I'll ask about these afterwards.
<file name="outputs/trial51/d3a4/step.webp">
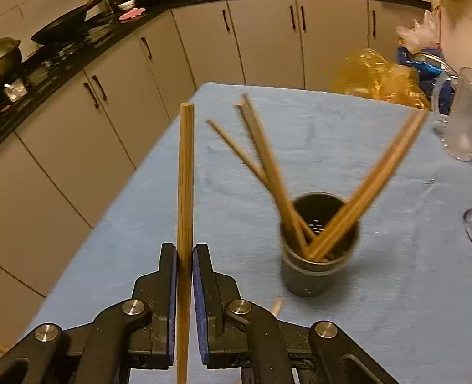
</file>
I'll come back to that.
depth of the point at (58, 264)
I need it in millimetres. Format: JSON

{"answer_mm": 972}

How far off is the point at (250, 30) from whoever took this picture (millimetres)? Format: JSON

{"answer_mm": 1334}

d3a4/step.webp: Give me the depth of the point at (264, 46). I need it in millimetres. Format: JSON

{"answer_mm": 1387}

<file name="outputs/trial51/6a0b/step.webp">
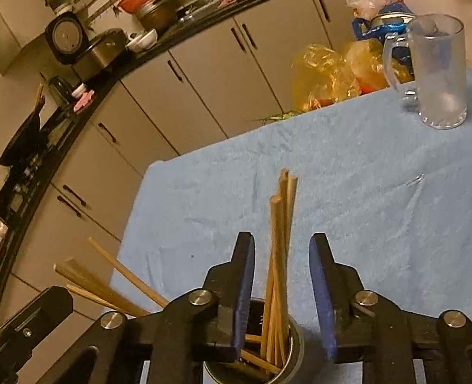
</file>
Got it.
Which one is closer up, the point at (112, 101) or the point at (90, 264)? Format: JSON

{"answer": "point at (90, 264)"}

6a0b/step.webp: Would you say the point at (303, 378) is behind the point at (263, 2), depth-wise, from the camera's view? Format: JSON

{"answer": false}

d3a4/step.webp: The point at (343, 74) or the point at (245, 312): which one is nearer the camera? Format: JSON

{"answer": "point at (245, 312)"}

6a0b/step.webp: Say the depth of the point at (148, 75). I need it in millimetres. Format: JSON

{"answer_mm": 1426}

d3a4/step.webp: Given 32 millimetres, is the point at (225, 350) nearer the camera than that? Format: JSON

{"answer": false}

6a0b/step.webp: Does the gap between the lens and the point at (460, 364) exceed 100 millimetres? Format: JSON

{"answer": false}

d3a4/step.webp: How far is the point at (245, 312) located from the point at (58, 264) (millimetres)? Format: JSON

{"answer_mm": 1186}

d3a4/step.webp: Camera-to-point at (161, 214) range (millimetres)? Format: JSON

{"answer_mm": 417}

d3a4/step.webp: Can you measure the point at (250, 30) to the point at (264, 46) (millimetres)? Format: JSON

{"answer_mm": 112}

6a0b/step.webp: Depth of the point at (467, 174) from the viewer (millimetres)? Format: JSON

{"answer_mm": 280}

